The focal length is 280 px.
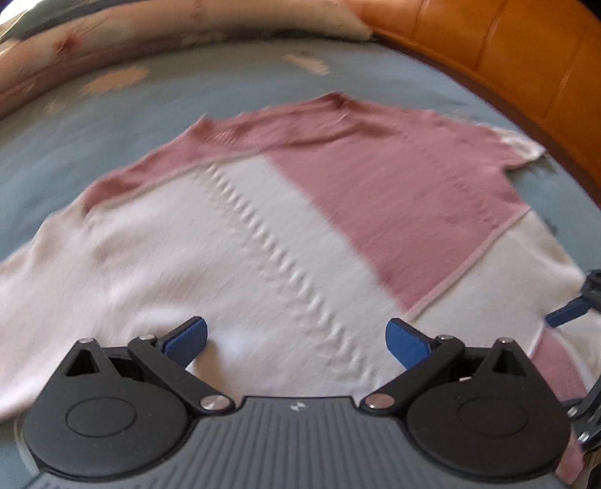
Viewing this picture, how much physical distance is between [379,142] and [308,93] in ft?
0.499

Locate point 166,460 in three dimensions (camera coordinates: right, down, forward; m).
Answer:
(-0.026, 0.042, 0.038)

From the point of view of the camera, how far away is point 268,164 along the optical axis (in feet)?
0.807

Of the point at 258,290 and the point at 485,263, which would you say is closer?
the point at 258,290

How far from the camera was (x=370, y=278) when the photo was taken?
184 mm

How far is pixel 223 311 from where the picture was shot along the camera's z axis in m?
0.157

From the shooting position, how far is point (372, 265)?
0.192m

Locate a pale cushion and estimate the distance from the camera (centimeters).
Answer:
(150, 45), 47.7 centimeters

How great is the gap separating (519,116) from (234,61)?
30.20 inches

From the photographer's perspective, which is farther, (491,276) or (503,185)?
(503,185)

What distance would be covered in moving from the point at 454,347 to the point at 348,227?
13.9 centimetres

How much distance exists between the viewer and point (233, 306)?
0.160 metres

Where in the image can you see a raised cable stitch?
(286,271)

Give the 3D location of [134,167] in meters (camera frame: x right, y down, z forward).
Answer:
(-0.154, -0.076, 0.221)

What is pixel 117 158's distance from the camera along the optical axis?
23.4 centimetres

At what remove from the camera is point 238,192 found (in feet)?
0.717

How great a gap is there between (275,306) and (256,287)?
0.057ft

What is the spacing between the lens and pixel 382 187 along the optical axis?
0.246 m

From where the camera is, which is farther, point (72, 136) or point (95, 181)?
point (72, 136)
